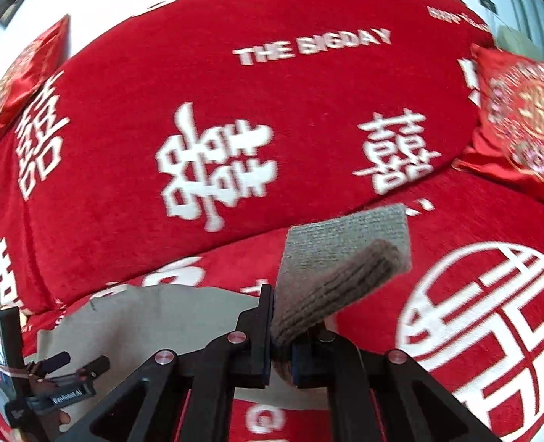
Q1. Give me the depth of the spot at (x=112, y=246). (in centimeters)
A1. Around 37.7 cm.

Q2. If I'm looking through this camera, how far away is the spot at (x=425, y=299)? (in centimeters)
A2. Around 24.7 cm.

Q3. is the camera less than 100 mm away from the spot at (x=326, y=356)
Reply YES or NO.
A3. YES.

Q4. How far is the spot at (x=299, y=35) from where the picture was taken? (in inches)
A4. Around 13.2 in.

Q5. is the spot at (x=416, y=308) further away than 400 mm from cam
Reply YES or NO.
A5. NO.

